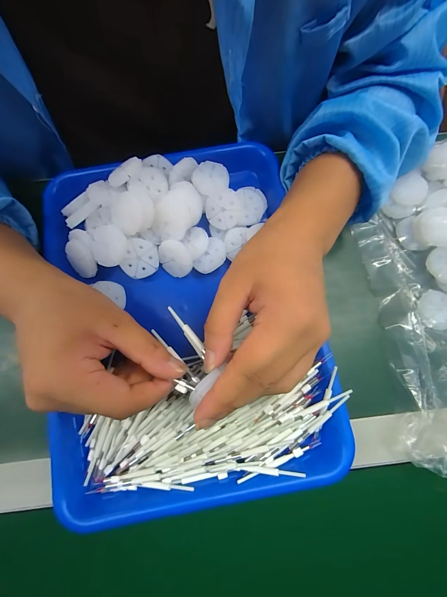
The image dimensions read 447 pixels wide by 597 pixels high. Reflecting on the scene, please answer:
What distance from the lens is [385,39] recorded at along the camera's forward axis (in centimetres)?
20.4

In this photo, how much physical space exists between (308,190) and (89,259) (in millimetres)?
207

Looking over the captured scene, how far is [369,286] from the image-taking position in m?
0.276

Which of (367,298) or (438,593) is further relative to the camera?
(438,593)

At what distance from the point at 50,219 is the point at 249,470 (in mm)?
304

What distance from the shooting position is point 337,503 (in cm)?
65.8

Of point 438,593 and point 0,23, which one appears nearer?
point 0,23

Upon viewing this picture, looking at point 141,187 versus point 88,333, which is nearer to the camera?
point 88,333

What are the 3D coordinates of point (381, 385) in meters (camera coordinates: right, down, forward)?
(0.155, 0.085, 0.257)

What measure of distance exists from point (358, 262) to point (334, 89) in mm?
168

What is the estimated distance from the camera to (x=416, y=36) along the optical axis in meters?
0.203

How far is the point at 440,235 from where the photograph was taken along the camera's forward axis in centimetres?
26.0

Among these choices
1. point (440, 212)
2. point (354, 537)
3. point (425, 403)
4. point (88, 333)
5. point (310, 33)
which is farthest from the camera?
point (354, 537)

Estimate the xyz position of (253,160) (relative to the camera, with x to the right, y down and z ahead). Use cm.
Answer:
(3.3, -14.8, 28.2)

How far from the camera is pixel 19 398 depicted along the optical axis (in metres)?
0.263

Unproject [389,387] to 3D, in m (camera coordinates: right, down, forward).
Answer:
(0.160, 0.085, 0.253)

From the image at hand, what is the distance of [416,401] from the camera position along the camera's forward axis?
237 millimetres

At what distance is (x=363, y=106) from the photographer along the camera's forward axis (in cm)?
20.4

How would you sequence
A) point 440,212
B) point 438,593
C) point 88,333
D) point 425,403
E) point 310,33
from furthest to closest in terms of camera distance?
1. point 438,593
2. point 440,212
3. point 425,403
4. point 310,33
5. point 88,333

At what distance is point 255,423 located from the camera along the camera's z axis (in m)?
0.224

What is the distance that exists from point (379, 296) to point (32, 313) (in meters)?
0.305

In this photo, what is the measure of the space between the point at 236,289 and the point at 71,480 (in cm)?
21.3

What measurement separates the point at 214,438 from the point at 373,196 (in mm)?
248
